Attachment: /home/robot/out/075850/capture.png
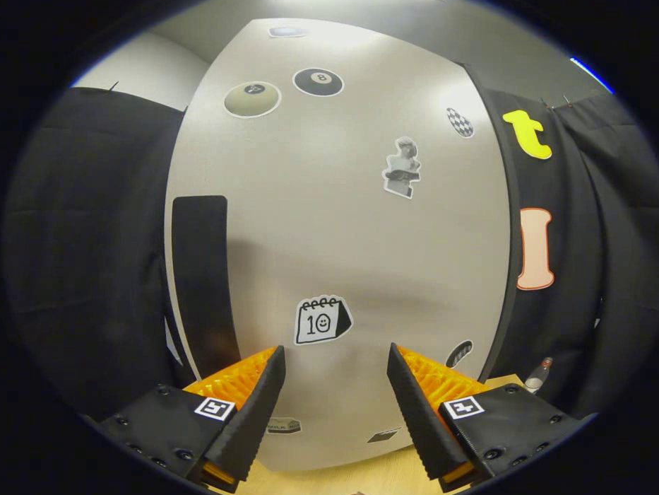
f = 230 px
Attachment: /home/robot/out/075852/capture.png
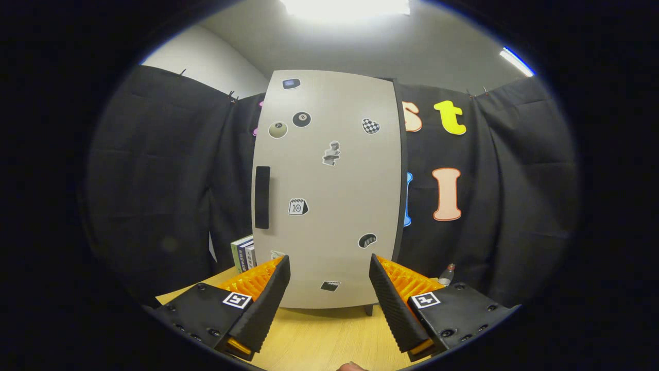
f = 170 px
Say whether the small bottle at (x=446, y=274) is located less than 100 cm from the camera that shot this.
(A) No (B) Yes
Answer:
(B)
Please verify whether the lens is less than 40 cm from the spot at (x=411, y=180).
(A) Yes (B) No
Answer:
(B)
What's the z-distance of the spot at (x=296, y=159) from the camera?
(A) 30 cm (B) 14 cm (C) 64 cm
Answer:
(A)
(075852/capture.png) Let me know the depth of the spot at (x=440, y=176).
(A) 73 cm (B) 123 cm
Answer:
(A)
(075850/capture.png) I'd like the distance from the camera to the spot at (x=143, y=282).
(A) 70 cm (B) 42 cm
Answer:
(A)
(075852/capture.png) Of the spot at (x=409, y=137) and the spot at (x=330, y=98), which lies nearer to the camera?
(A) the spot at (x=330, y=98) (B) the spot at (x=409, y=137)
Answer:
(A)
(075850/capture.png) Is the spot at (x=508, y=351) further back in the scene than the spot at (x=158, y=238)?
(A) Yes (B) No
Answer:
(B)
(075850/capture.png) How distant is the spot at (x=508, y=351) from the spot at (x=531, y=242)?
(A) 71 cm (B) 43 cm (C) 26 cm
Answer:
(B)
